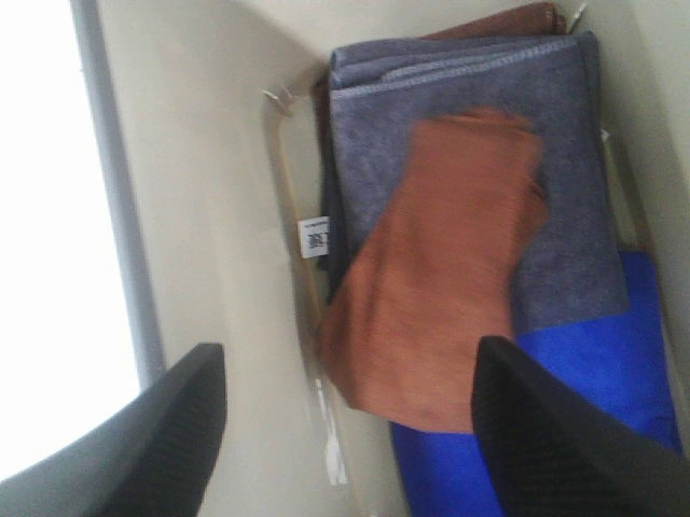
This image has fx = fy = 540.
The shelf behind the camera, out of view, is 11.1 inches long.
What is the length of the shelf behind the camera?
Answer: 11.1 inches
What's the distance from my viewpoint to point (33, 493)? Give it in cm.
Answer: 6.4 cm
What depth would a depth sensor at the camera report for the grey towel at (465, 96)? Give it in cm.
Answer: 32.9 cm
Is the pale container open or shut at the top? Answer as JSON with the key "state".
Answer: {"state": "open"}
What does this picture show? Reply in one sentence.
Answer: A wrist or gripper camera looks down into a pale bin holding several pieces of cloth in reddish-brown, grey-blue and bright blue, with two dark gripper fingers at the bottom edge.
what is distance of point (438, 167) to the camera
Give it in cm.
Answer: 32.2 cm
The blue towel at (612, 366) or point (5, 134): which one is nearer the camera?
Answer: the blue towel at (612, 366)
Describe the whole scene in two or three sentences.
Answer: Two dark, blurry gripper fingers reach in from the bottom of the view over a pale, open bin. Inside it, a reddish-brown cloth lies on top of a grey-blue cloth, with a bright blue cloth lower down and more brown fabric peeking out at the top. A small white label with a printed code is visible to the left of the cloths.
